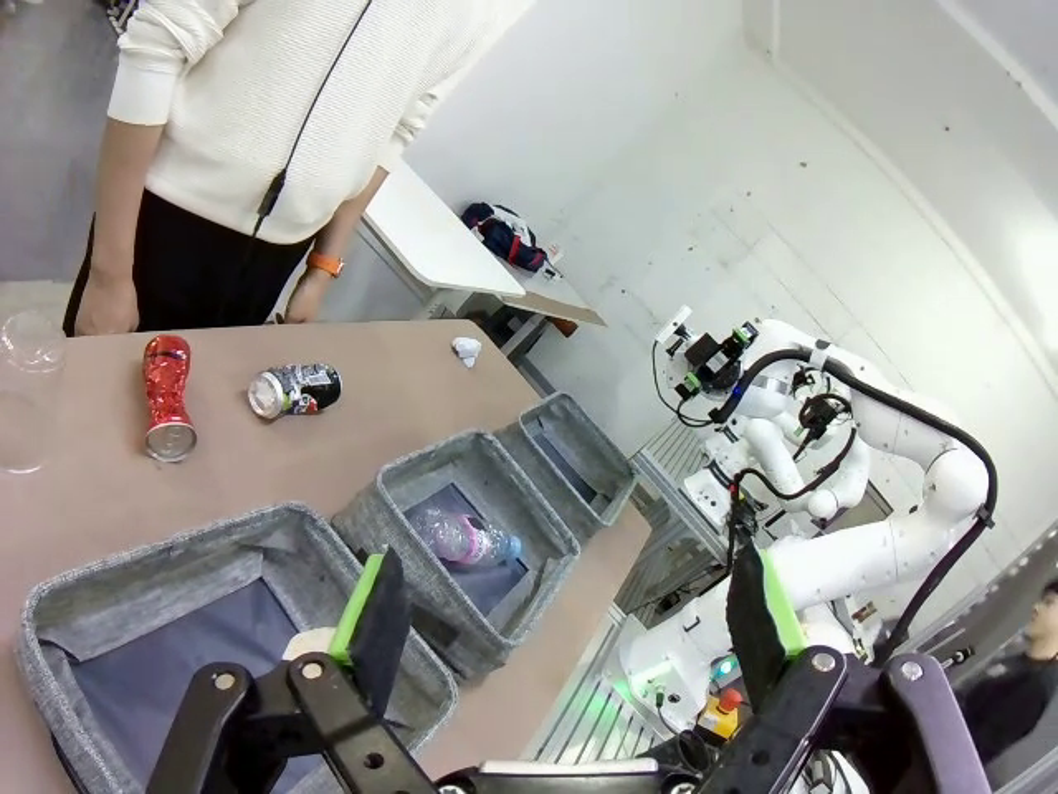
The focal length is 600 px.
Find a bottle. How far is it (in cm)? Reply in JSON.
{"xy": [460, 538], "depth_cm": 65.4}
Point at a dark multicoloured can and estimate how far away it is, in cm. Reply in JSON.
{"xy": [300, 387], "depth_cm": 65.3}
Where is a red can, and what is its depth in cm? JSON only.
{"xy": [167, 356], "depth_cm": 50.9}
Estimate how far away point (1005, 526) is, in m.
2.96
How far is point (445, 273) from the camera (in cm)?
141.1
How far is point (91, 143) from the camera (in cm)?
130.1
